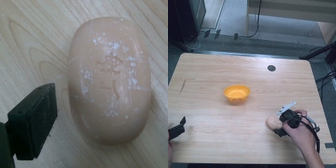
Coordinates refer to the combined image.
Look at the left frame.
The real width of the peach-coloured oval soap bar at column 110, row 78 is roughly 2.1 in.
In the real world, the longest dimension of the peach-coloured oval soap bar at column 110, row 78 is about 3.5 in.
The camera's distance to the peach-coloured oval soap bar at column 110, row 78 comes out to 3.8 in.
